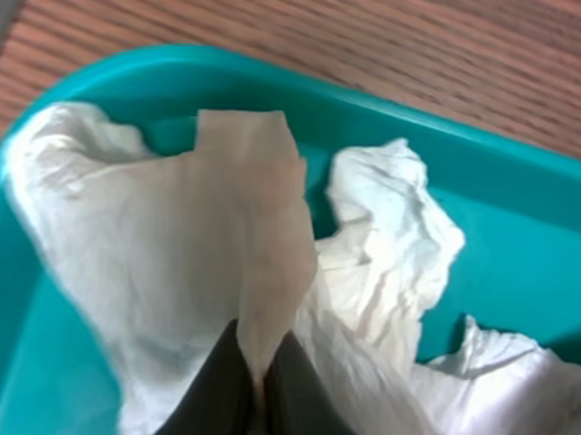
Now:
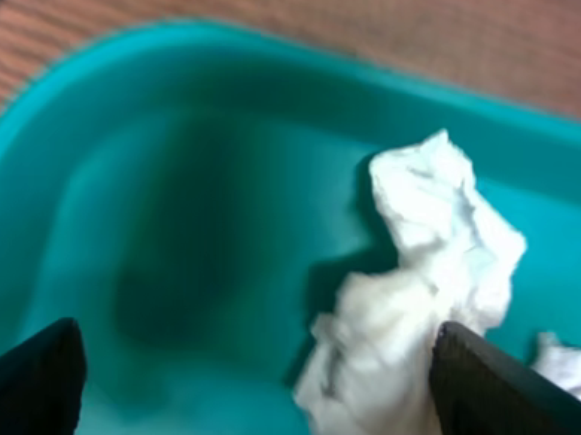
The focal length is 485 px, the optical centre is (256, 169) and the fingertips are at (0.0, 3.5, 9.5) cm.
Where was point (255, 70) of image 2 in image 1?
[242, 86]
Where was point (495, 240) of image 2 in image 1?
[439, 234]
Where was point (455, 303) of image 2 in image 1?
[401, 285]
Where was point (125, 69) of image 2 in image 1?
[129, 82]
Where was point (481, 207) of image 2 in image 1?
[430, 204]
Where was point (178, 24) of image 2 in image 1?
[177, 42]
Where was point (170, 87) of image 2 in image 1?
[169, 98]
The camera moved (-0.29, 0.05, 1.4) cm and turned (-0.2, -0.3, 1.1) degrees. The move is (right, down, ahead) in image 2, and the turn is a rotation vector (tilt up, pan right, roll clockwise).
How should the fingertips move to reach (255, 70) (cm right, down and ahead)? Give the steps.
In image 1: (242, 86)
Lens distortion: small
Corrected for the turn = (242, 86) rotated by (0.2, 0.3, -1.1) degrees = (243, 85)
Disparity in y = 85 - 70 = 15 px
Pixels from centre = 85 - 169 = -84 px
Depth = (focal length * move down - pixels from centre * move ahead) / disparity = (485 * 0.05 - (-84) * 1.4) / 15 = (24.25 - (-117.6)) / 15 = 141.85 / 15 = 9.5 cm
Right of the camera = (x - centre x) * depth / focal length = (255 - 256) * 9.5 / 485 = 0.0 cm
Down from the camera = (y - centre y) * depth / focal length = (70 - 169) * 9.5 / 485 = -1.9 cm
From the fingertips = (right, down, depth) - fingertips = (0.0, -1.9, 9.5) - (0.0, 3.5, 9.5) = (0.0, -5.4, 0.0) cm
Between the fingers? no
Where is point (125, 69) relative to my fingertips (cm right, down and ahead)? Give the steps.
In image 1: (129, 82)
Lens distortion: small
Corrected for the turn = (129, 82) rotated by (0.2, 0.3, -1.1) degrees = (130, 83)
Disparity in y = 83 - 69 = 14 px
Pixels from centre = 83 - 169 = -86 px
Depth = (focal length * move down - pixels from centre * move ahead) / disparity = (485 * 0.05 - (-86) * 1.4) / 14 = (24.25 - (-120.4)) / 14 = 144.65 / 14 = 10.3 cm
Right of the camera = (x - centre x) * depth / focal length = (125 - 256) * 10.3 / 485 = -2.8 cm
Down from the camera = (y - centre y) * depth / focal length = (69 - 169) * 10.3 / 485 = -2.1 cm
From the fingertips = (right, down, depth) - fingertips = (-2.8, -2.1, 10.3) - (0.0, 3.5, 9.5) = (-2.8, -5.6, 0.8) cm
Between the fingers? no
